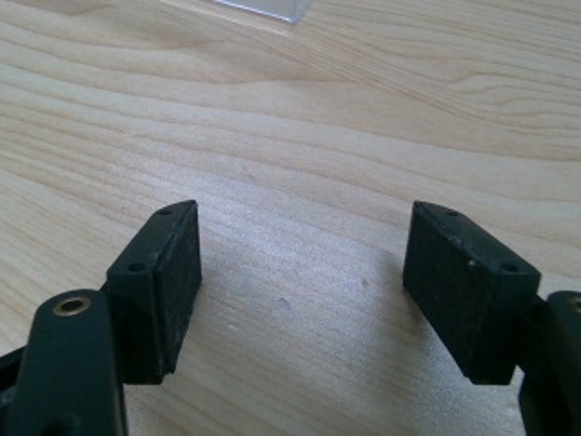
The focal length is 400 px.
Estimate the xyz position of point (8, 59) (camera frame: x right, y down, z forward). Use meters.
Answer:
(-0.111, -0.062, 0.149)

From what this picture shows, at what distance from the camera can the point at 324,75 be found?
153 millimetres

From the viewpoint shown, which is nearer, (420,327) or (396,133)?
(420,327)

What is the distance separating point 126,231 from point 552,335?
0.106 meters

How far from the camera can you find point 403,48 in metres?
0.163

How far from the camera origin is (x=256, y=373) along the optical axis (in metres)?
0.101

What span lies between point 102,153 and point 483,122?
13.5 centimetres

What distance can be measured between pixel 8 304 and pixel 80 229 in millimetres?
28

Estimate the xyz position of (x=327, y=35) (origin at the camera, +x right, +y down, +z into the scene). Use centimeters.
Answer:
(1.5, -7.6, 16.4)

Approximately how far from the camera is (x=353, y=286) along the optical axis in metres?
0.114

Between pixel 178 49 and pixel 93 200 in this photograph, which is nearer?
pixel 93 200

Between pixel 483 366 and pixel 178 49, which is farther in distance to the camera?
pixel 178 49

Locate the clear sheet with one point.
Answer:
[265,6]

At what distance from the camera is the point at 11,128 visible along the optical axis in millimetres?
133

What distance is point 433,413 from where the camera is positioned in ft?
0.325

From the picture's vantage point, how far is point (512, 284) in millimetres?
68

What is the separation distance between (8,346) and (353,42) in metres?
0.158

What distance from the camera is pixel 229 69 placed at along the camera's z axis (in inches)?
5.97
